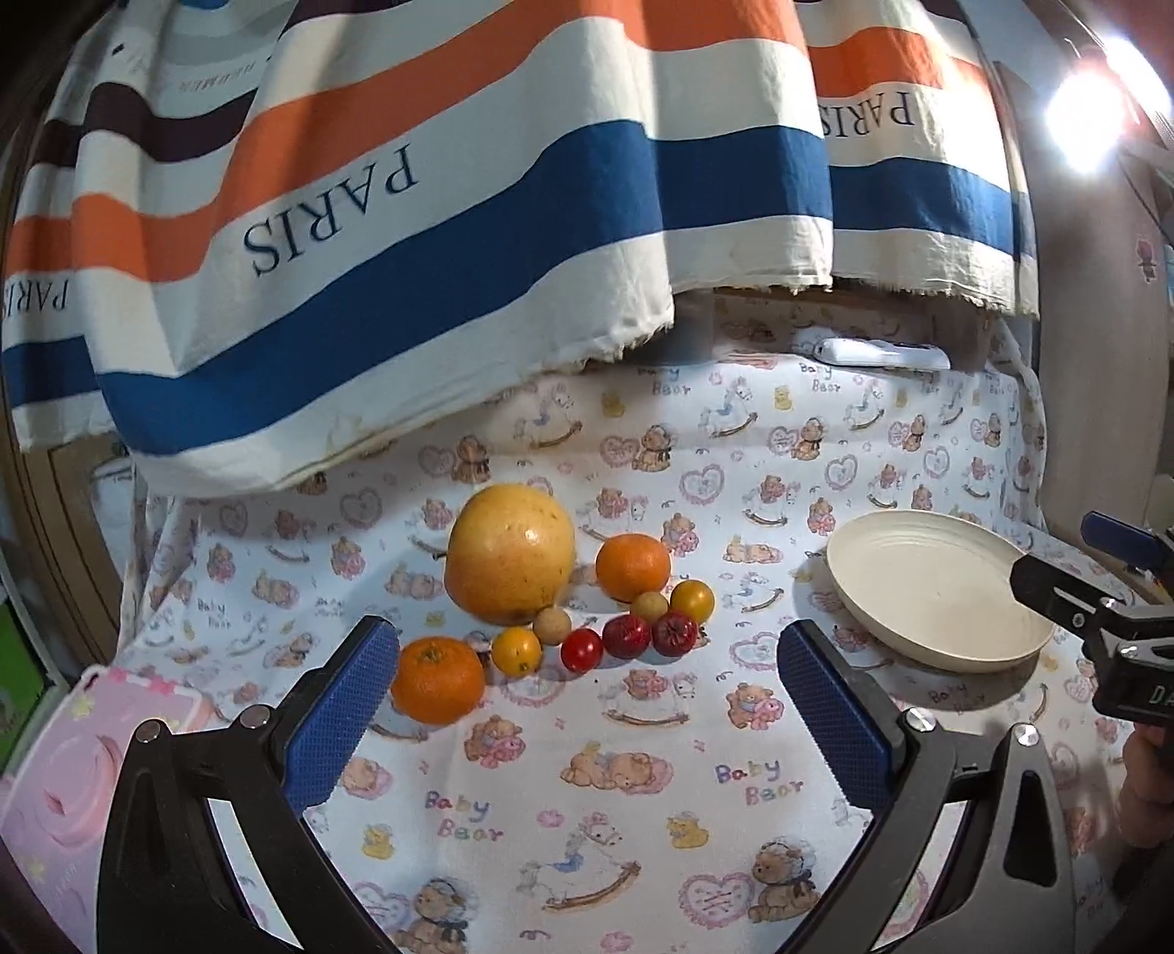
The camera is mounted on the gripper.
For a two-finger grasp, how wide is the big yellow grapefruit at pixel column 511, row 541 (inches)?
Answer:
2.9
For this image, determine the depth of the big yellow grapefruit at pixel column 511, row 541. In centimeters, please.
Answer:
24.3
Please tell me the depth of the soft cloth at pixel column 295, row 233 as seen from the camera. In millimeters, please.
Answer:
207
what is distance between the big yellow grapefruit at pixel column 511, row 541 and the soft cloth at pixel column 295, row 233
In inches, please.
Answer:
9.5
